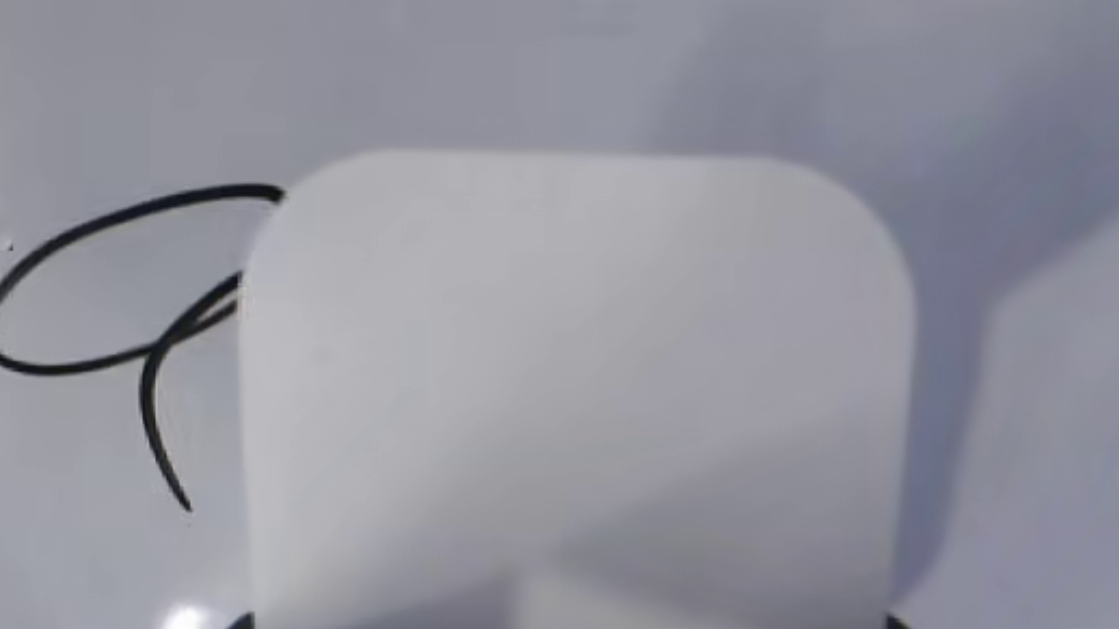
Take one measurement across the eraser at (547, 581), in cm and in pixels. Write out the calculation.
Actual size ≈ 6.0 cm
Endpoints: (253, 581), (888, 581)
Apparent size = 888 − 253 = 635 px
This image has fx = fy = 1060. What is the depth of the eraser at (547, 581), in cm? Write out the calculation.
Depth = focal length × actual size ÷ apparent size = 1060 × 6.0 ÷ 635 = 10.0 cm
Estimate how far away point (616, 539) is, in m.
0.098
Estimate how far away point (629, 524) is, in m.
0.098
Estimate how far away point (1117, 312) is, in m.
0.171
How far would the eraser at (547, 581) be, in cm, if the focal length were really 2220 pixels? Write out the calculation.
Depth = focal length × actual size ÷ apparent size = 2220 × 6.0 ÷ 635 = 21.0 cm
